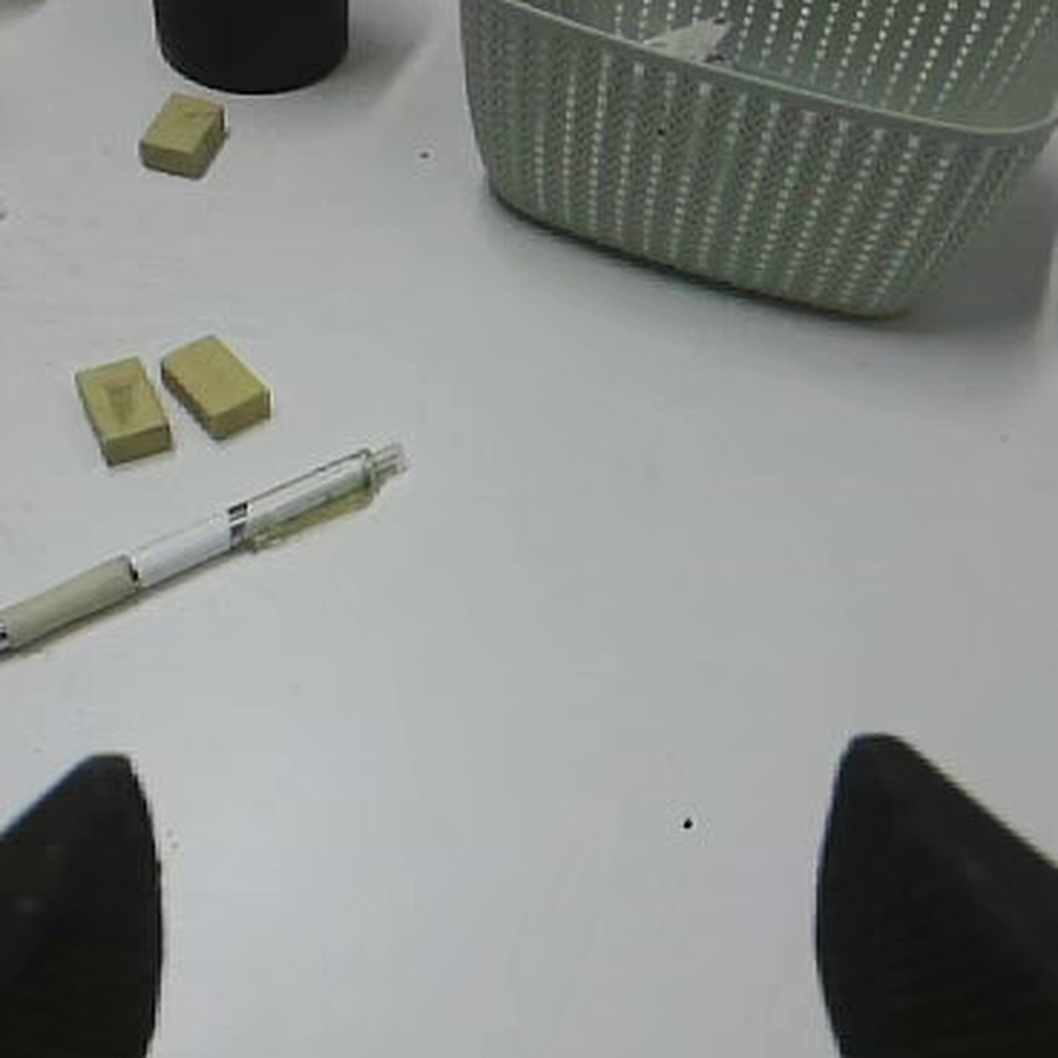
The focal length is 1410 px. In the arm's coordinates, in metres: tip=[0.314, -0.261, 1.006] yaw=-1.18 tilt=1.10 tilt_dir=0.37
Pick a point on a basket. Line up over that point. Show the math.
Basket: pixel (780, 113)
Spot straight below the gripper: below the picture
Offset right in the picture ≈ 0.101 m
Offset up in the picture ≈ 0.325 m
Picture right, in the arm's axes = (cos(yaw), sin(yaw)) = (cos(-1.18), sin(-1.18)) = (0.381, -0.925)
Picture up, in the arm's axes = (-sin(yaw), cos(yaw)) = (0.925, 0.381)
Move = offset right × picture right + offset up × picture up = 0.101 × (0.381, -0.925) + 0.325 × (0.925, 0.381) = (0.339, 0.030) m
New position = tip + move = (0.314, -0.261) + (0.339, 0.030) = (0.653, -0.231) m
Length of the move = √(0.339² + 0.030²) = 0.340 m
Already lined up (within 0.02 m)? 0.340 ≥ 0.02, so no
